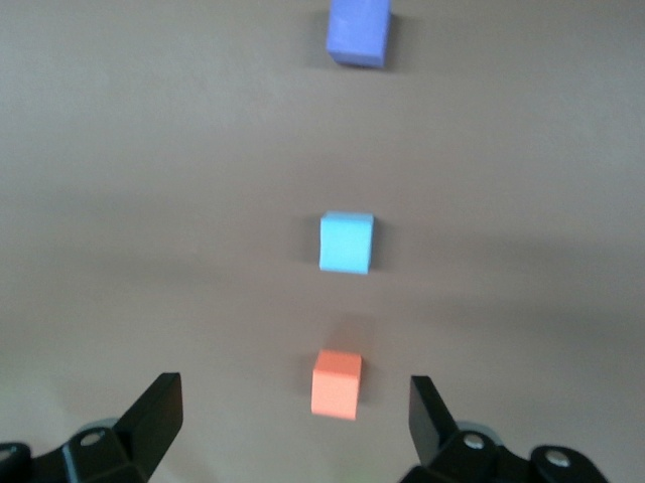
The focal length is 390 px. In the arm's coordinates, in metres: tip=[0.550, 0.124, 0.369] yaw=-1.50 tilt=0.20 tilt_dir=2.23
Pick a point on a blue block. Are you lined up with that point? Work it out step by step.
Blue block: pixel (346, 242)
Where the gripper would land: (357, 234)
Gap right in the picture ≈ -0.014 m
Gap up in the picture ≈ -0.009 m
Picture right, in the arm's axes = (cos(yaw), sin(yaw)) = (cos(-1.50), sin(-1.50)) = (0.071, -0.997)
Picture up, in the arm's axes = (-sin(yaw), cos(yaw)) = (0.997, 0.071)
Move = gap right * picture right + gap up * picture up = -0.014 * (0.071, -0.997) + (-0.009) * (0.997, 0.071) = (-0.010, 0.013) m
New position = tip + move = (0.550, 0.124) + (-0.010, 0.013) = (0.540, 0.137) m
Length of the move = sqrt((-0.010)^2 + 0.013^2) = 0.016 m
Lined up (within 0.02 m)? 0.016 < 0.02, so yes
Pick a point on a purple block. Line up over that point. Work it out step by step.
Purple block: pixel (358, 30)
Where the gripper would land: (357, 234)
Gap right in the picture ≈ 0.001 m
Gap up in the picture ≈ 0.220 m
Picture right, in the arm's axes = (cos(yaw), sin(yaw)) = (cos(-1.50), sin(-1.50)) = (0.071, -0.997)
Picture up, in the arm's axes = (-sin(yaw), cos(yaw)) = (0.997, 0.071)
Move = gap right * picture right + gap up * picture up = 0.001 * (0.071, -0.997) + 0.220 * (0.997, 0.071) = (0.219, 0.015) m
New position = tip + move = (0.550, 0.124) + (0.219, 0.015) = (0.769, 0.139) m
Length of the move = sqrt(0.219^2 + 0.015^2) = 0.220 m
Already lined up (within 0.02 m)? 0.220 >= 0.02, so no
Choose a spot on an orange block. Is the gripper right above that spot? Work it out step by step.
Orange block: pixel (337, 383)
Where the gripper would land: (357, 234)
Gap right in the picture ≈ -0.027 m
Gap up in the picture ≈ -0.207 m
Picture right, in the arm's axes = (cos(yaw), sin(yaw)) = (cos(-1.50), sin(-1.50)) = (0.071, -0.997)
Picture up, in the arm's axes = (-sin(yaw), cos(yaw)) = (0.997, 0.071)
Move = gap right * picture right + gap up * picture up = -0.027 * (0.071, -0.997) + (-0.207) * (0.997, 0.071) = (-0.208, 0.012) m
New position = tip + move = (0.550, 0.124) + (-0.208, 0.012) = (0.342, 0.136) m
Length of the move = sqrt((-0.208)^2 + 0.012^2) = 0.208 m
Lined up (within 0.02 m)? 0.208 >= 0.02, so no
